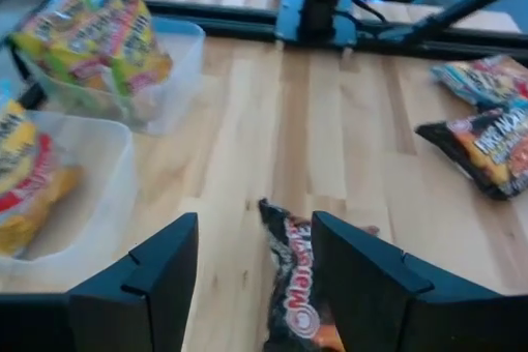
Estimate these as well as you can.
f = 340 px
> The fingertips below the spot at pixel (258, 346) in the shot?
no
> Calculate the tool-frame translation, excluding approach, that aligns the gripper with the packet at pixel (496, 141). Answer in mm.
right 285 / down 39
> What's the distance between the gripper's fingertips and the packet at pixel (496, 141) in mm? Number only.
381
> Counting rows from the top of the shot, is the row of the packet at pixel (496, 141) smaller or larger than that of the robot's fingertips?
smaller
